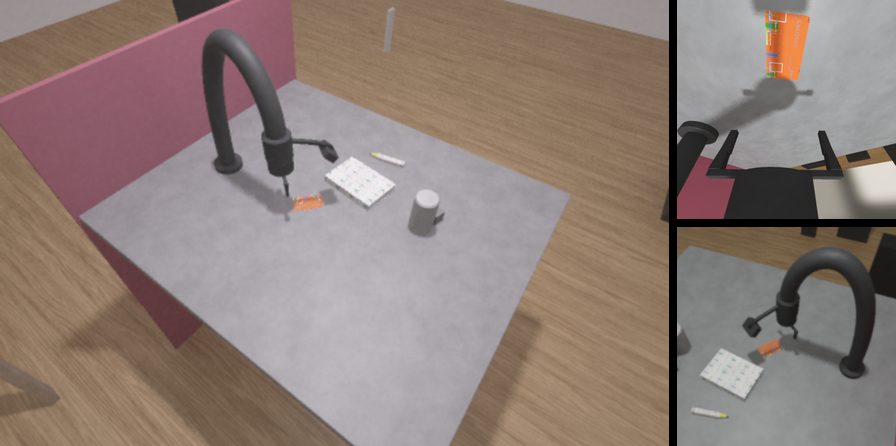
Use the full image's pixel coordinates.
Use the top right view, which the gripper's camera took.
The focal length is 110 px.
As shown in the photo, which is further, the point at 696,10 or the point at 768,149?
the point at 768,149

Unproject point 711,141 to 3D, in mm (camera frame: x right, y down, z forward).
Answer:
(-212, 91, 305)

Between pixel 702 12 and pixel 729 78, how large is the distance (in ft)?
0.279

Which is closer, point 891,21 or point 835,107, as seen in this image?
point 891,21

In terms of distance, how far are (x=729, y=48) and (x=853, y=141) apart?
398mm

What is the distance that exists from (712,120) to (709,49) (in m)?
0.177

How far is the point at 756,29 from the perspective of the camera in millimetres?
139

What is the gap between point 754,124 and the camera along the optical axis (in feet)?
0.923

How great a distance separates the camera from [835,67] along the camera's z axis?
174 mm

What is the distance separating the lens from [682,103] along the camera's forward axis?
8.99 inches

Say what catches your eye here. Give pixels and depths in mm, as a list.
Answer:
- card (785, 44): 149 mm

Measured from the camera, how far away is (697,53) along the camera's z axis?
158 mm

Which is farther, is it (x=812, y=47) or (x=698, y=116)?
(x=698, y=116)

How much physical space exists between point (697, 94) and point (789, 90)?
0.181 m

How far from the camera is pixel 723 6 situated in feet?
0.404

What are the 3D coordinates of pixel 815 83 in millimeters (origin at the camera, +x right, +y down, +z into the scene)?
(52, -47, 195)

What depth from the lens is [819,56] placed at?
16.2cm

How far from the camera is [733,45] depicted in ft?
0.496
